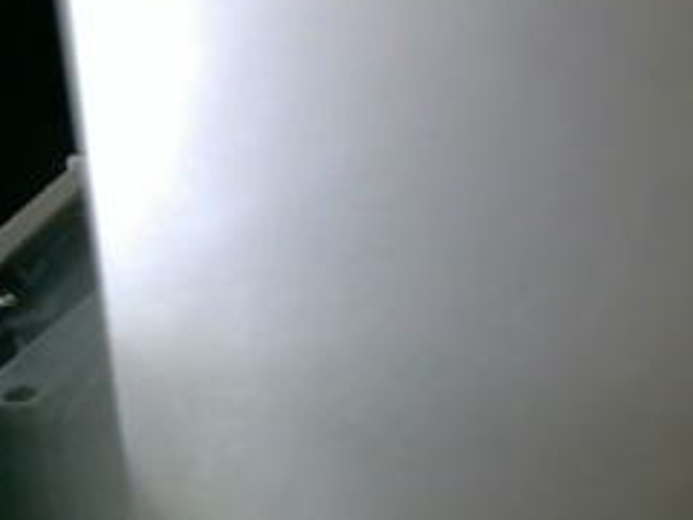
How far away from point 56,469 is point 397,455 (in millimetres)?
39

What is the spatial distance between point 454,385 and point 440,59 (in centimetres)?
2.6

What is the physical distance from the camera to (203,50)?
4.7 centimetres

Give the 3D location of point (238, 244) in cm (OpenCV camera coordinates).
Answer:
(-0.9, -0.1, 5.1)

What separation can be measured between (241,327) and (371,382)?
12mm

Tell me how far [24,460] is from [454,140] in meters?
0.057

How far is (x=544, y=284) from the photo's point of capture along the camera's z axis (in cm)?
4.8

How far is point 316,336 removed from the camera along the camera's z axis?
0.172 feet

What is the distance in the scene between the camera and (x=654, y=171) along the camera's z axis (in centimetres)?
4.4

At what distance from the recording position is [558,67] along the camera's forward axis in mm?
42

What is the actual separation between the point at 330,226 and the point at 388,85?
0.45 inches

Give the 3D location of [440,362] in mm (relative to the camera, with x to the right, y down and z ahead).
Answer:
(8, 8, 51)

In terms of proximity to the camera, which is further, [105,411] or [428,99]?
[105,411]

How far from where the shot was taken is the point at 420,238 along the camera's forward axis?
0.048 m

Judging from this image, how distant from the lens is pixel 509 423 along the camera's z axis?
5.2 cm

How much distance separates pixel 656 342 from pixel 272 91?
3.6cm

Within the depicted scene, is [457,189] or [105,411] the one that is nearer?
[457,189]

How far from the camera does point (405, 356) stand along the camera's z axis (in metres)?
0.051

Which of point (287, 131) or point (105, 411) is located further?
point (105, 411)

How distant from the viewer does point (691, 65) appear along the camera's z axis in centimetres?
4.2

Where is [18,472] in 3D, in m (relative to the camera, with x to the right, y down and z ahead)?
(-0.035, 0.023, 0.069)
